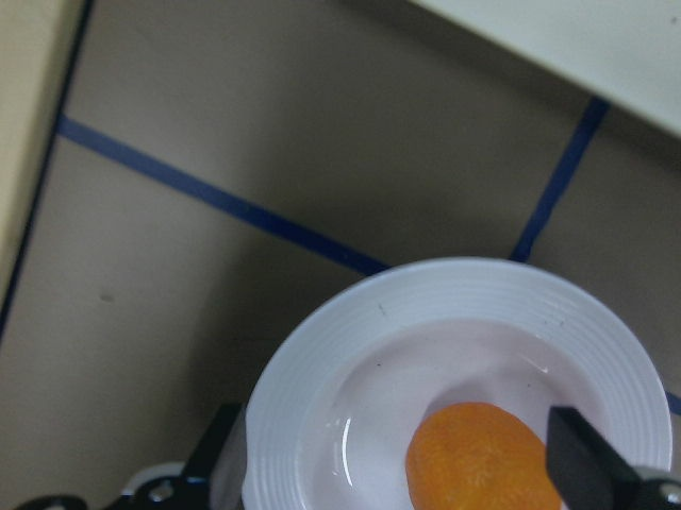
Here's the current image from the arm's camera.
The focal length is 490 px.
Q: What's the depth to the surface at <79, 352>?
A. 0.509m
B. 0.286m
A: B. 0.286m
Q: How far into the scene is the surface at <620, 120>, counting from the camera?
A. 0.112m
B. 0.417m
C. 0.269m
D. 0.174m
A: C. 0.269m
Q: How far from the camera would you say the surface at <515, 290> is?
A. 0.534m
B. 0.249m
A: B. 0.249m
Q: The surface at <515, 290> is how far from the surface at <620, 120>?
A. 0.114m
B. 0.072m
A: A. 0.114m
